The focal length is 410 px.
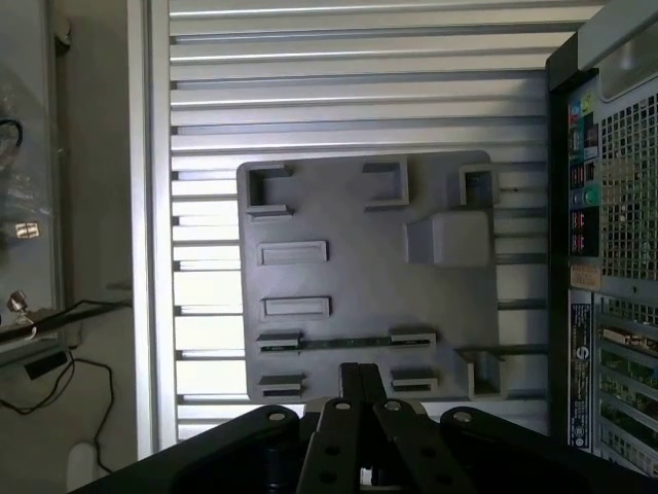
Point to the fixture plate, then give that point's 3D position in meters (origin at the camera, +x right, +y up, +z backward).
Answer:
(360, 277), at (0.027, -0.022, -0.344)

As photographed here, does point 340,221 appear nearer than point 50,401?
Yes

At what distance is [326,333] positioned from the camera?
346mm

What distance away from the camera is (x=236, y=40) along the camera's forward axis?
1.177 ft

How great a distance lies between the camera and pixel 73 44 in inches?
49.00

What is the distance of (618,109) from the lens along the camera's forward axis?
26.9cm

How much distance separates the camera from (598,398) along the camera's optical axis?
1.042 feet

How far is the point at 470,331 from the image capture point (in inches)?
13.55

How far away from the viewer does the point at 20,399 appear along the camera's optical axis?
4.152 feet

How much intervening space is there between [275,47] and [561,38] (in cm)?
24.8

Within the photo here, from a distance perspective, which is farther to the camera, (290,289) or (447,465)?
(290,289)

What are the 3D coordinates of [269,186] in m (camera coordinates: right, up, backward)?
(-0.050, 0.056, -0.348)

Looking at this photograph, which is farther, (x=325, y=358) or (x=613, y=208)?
(x=325, y=358)

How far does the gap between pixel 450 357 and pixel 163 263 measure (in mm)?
263

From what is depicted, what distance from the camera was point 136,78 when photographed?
1.173 ft

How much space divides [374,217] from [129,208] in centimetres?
110.0

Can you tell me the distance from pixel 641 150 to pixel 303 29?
0.276 meters

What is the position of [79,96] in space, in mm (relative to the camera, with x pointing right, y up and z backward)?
(-769, 481, -1238)
